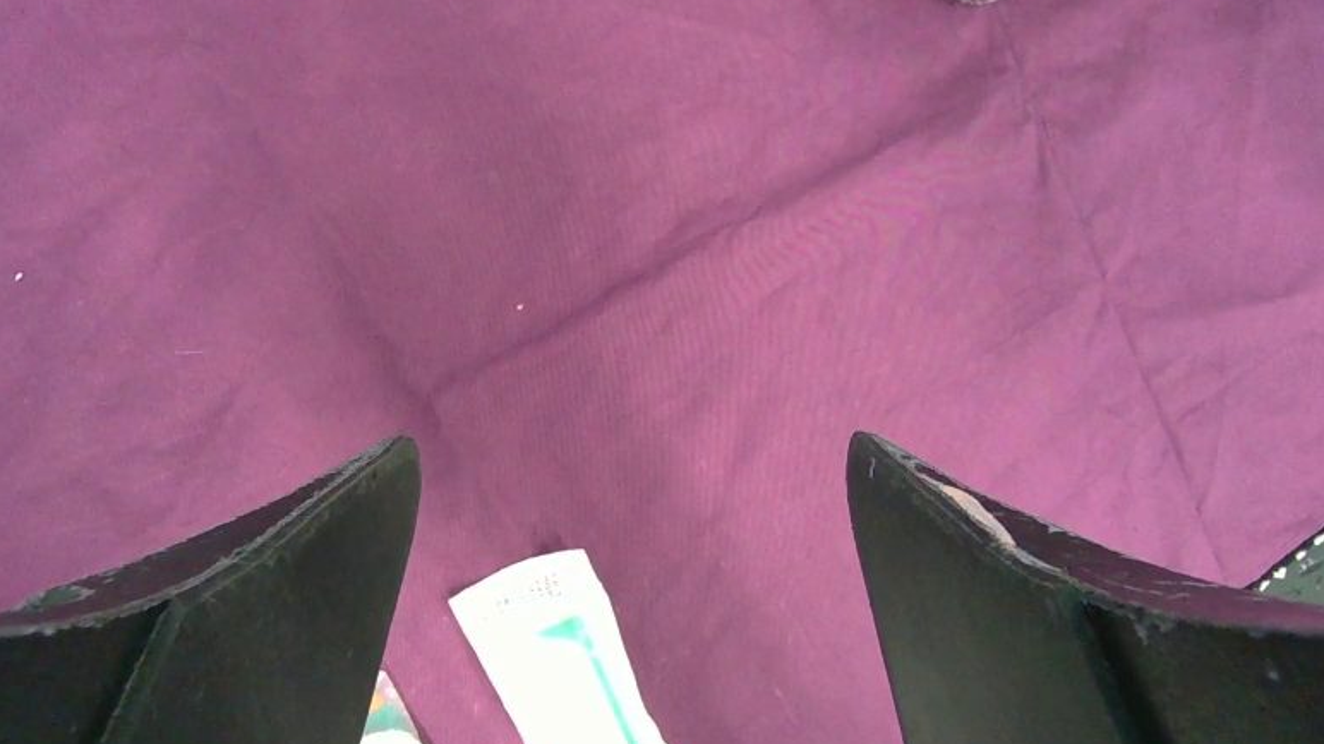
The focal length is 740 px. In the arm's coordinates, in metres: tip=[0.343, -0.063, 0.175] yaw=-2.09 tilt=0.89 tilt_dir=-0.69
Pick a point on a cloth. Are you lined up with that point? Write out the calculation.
Cloth: at (625, 215)
Going straight down, the gripper lands at: (557, 400)
Offset right in the picture: about 0.028 m
Offset up in the picture: about 0.077 m
Picture right, in the arm's axes = (cos(yaw), sin(yaw)) = (cos(-2.09), sin(-2.09)) = (-0.496, -0.868)
Picture up, in the arm's axes = (-sin(yaw), cos(yaw)) = (0.868, -0.496)
Move = offset right * picture right + offset up * picture up = 0.028 * (-0.496, -0.868) + 0.077 * (0.868, -0.496) = (0.053, -0.062) m
Target = tip + move = (0.343, -0.063) + (0.053, -0.062) = (0.396, -0.125) m
Length of the move = sqrt(0.053^2 + (-0.062)^2) = 0.082 m
Lined up (within 0.02 m)? 0.082 >= 0.02, so no
